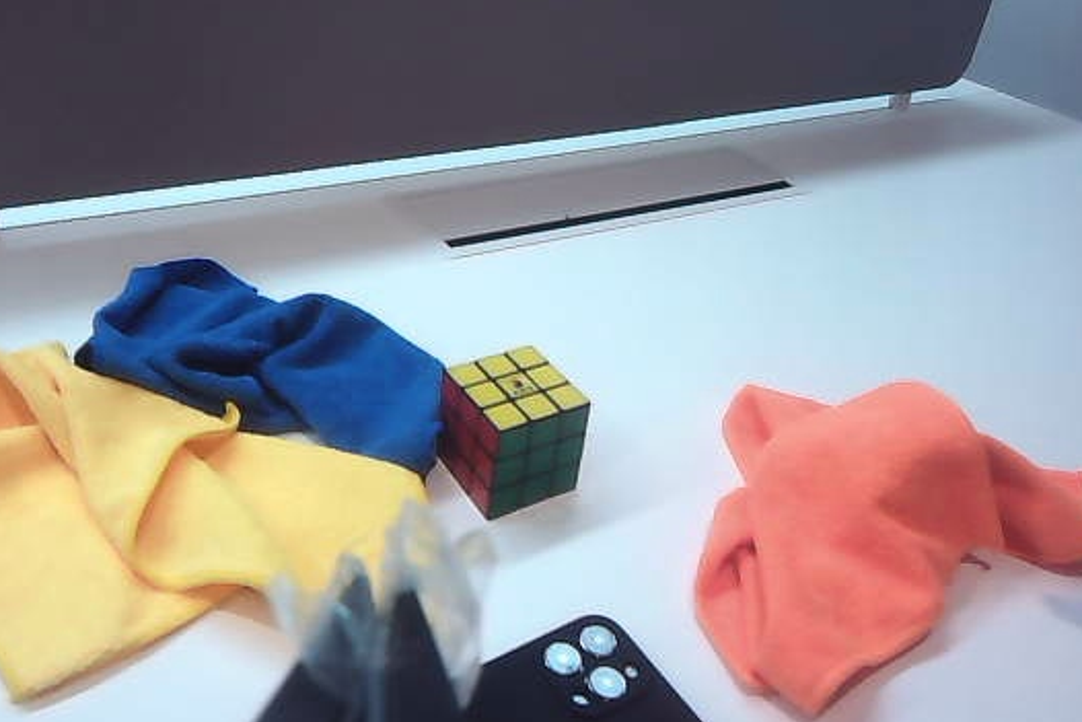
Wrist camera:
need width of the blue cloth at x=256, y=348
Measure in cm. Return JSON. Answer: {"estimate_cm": 7.7}
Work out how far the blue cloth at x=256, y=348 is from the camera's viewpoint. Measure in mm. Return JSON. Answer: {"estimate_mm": 533}
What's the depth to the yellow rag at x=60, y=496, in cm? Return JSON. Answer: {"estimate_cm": 45.7}
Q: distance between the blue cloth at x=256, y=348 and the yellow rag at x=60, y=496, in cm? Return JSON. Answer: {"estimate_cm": 12.6}
